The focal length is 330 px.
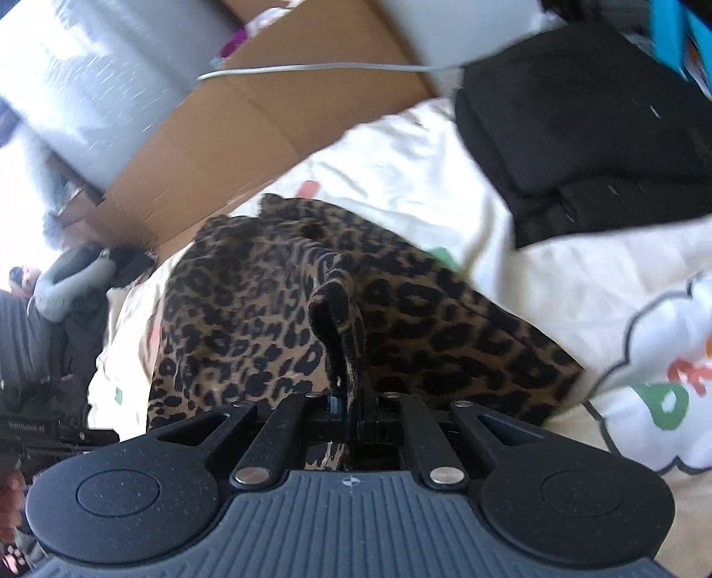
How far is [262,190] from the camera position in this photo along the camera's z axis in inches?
19.24

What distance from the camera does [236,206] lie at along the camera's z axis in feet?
1.833

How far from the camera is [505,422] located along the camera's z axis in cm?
7.3

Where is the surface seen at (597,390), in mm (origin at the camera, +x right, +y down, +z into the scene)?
(127, 46, 132)

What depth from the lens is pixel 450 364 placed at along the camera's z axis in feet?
0.582

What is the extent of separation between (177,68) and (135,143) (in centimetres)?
19.2

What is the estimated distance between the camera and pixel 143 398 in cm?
36.2

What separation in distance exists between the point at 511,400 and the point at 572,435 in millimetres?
40

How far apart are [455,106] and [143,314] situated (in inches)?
23.48

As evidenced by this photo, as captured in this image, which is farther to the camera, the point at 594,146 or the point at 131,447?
the point at 594,146

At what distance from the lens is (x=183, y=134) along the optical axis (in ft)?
1.537

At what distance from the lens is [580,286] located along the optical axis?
16.8 centimetres

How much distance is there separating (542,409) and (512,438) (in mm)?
92

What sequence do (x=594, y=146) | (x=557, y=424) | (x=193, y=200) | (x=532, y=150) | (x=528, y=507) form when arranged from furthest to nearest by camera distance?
(x=193, y=200)
(x=532, y=150)
(x=594, y=146)
(x=557, y=424)
(x=528, y=507)

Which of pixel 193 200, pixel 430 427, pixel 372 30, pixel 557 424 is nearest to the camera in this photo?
pixel 430 427

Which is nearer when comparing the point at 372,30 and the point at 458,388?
the point at 458,388

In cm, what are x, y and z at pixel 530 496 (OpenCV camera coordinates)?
(3.1, 3.4, 4.4)

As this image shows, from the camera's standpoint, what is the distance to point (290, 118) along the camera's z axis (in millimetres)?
431

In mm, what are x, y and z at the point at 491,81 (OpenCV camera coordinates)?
(135, -215, 251)

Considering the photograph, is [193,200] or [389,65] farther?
[193,200]

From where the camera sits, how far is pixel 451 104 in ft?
1.067

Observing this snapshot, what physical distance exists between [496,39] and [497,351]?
396 millimetres

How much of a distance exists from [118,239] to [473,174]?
0.894 m
